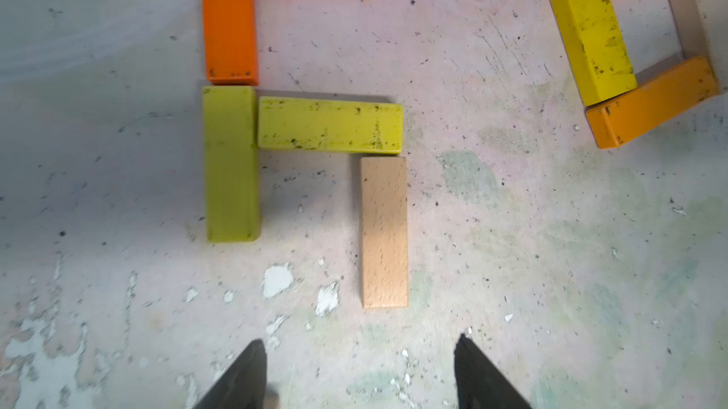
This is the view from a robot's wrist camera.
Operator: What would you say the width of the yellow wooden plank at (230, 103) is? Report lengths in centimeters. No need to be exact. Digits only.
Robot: 3
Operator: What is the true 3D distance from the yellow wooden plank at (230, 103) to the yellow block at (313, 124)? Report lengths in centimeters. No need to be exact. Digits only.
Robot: 5
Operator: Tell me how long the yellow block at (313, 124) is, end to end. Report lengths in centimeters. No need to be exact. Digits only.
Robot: 9
